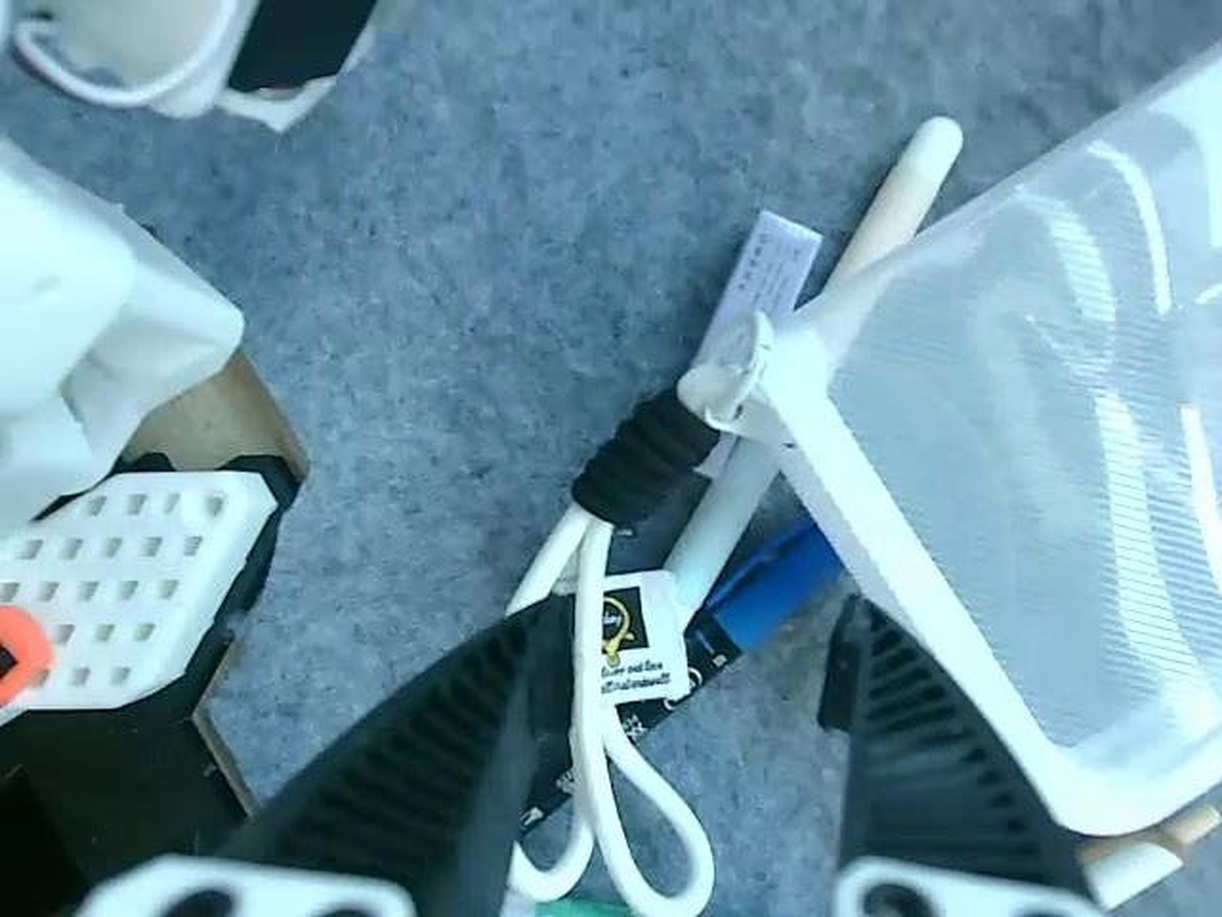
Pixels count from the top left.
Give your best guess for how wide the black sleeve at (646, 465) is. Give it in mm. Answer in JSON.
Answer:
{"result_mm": 17}
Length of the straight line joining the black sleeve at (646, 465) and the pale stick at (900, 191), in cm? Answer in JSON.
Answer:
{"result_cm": 9.1}
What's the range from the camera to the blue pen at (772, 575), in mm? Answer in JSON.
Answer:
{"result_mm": 195}
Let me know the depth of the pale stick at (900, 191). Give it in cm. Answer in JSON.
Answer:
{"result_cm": 20.1}
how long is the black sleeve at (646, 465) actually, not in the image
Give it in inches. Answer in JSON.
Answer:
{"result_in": 1.2}
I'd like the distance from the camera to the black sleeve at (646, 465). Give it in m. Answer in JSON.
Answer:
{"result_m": 0.176}
